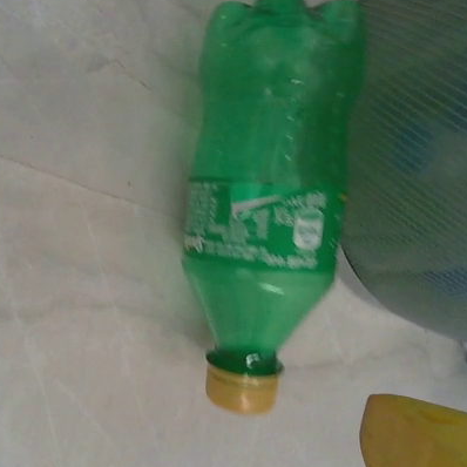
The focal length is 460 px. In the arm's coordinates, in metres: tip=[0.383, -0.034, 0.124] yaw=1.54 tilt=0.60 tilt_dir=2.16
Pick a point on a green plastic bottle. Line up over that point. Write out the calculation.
Green plastic bottle: pixel (281, 69)
Going straight down, the gripper lands at: (39, 309)
Error right in the image ≈ 0.072 m
Error up in the image ≈ 0.088 m
Image right, in the arm's axes = (cos(yaw), sin(yaw)) = (cos(1.54), sin(1.54)) = (0.031, 1.000)
Image up, in the arm's axes = (-sin(yaw), cos(yaw)) = (-1.000, 0.031)
Move = error right × image right + error up × image up = 0.072 × (0.031, 1.000) + 0.088 × (-1.000, 0.031) = (-0.086, 0.075) m
New position = tip + move = (0.383, -0.034) + (-0.086, 0.075) = (0.297, 0.041) m
Distance to move = √((-0.086)² + 0.075²) = 0.114 m
Already lined up (within 0.02 m)? 0.114 ≥ 0.02, so no
